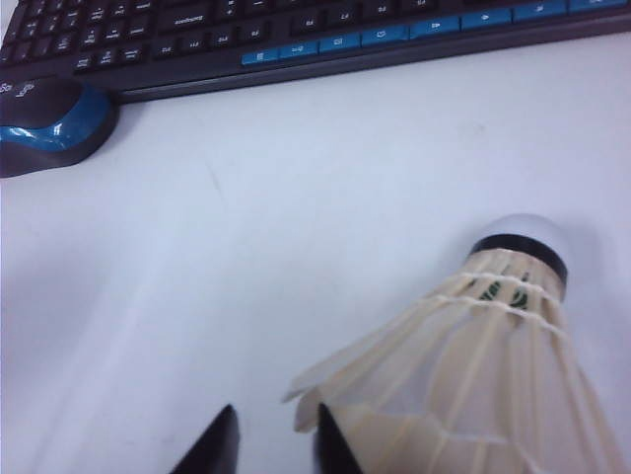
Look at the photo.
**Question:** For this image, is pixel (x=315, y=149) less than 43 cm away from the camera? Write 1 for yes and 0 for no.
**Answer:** 1

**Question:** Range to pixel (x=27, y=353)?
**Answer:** Approx. 18.0 cm.

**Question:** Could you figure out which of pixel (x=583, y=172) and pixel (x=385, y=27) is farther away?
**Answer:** Pixel (x=385, y=27).

